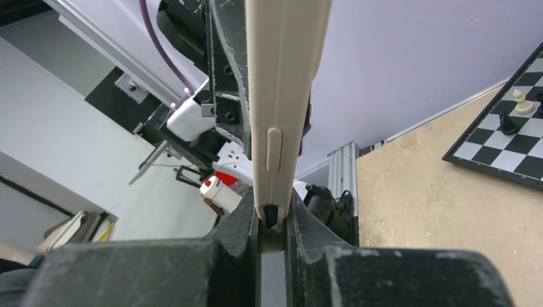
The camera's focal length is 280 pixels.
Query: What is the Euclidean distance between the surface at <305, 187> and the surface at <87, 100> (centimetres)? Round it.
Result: 100 cm.
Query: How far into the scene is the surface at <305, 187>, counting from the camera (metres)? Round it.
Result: 0.57 m.
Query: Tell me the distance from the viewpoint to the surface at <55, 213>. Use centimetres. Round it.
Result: 235 cm.
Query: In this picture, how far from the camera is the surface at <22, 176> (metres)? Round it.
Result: 2.18 m.
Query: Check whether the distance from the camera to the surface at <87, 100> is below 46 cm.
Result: Nope.
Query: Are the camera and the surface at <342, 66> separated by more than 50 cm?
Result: Yep.
